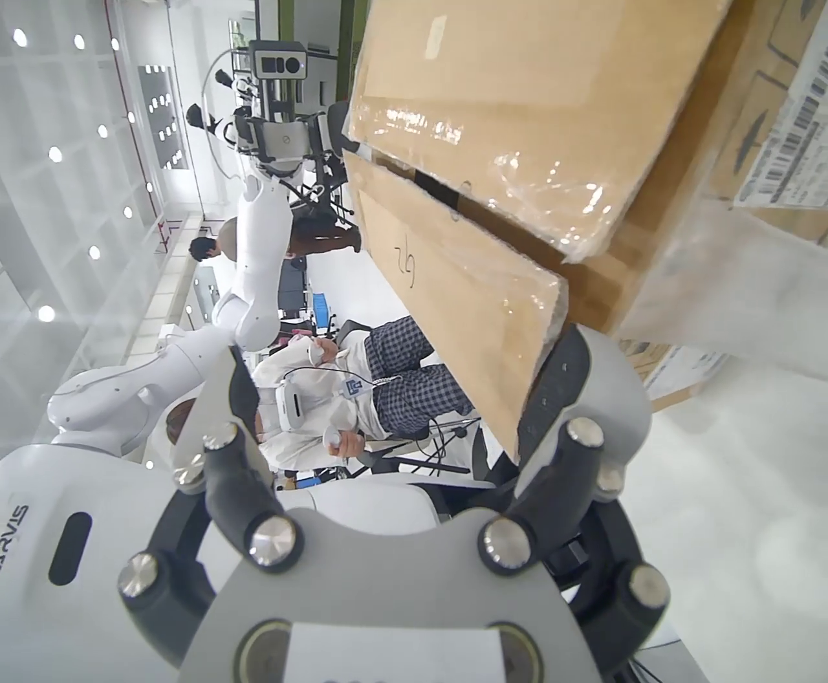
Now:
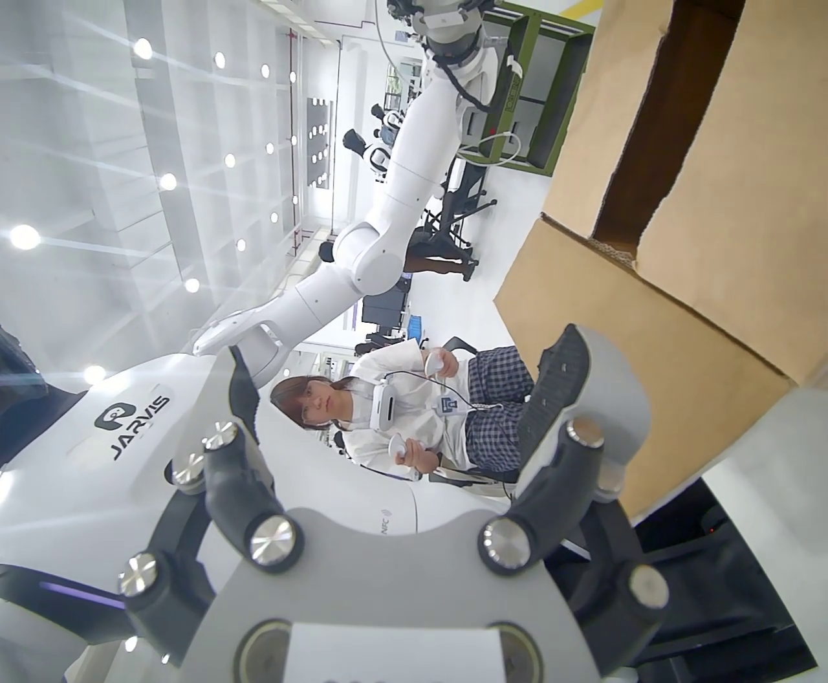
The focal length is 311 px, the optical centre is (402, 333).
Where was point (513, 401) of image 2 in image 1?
[410, 369]
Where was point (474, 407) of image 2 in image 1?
[377, 383]
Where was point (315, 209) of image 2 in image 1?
[177, 194]
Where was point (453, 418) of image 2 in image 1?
[361, 397]
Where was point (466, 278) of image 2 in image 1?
[356, 249]
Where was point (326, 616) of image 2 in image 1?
on the gripper
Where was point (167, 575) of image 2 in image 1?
on the gripper
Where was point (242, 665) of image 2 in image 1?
on the gripper
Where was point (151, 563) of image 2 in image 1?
on the gripper
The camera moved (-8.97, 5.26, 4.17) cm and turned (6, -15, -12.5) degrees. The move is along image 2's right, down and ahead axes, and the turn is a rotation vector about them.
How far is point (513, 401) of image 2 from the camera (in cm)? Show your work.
Match in image 1: (410, 369)
Lens distortion: small
Corrected for the turn = (410, 369) rotated by (-6, 15, 12.5) degrees = (482, 415)
Parallax in x = 482 − 513 = -31 px
Pixels from centre = 482 − 402 = 80 px
Depth = (focal length × move right − pixels from centre × move ahead) / parallax = (311 × (-8.97) − 80 × 4.17) / (-31) = (-2789.67 − 333.6) / (-31) = -3123.27 / (-31) = 100.8 cm
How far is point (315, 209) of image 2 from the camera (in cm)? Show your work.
Match in image 1: (177, 194)
Lens distortion: small
Corrected for the turn = (177, 194) rotated by (-6, 15, 12.5) degrees = (314, 216)
Parallax in y = 216 − 209 = 7 px, too small to triangulate
Depth ≈ 636.2 cm
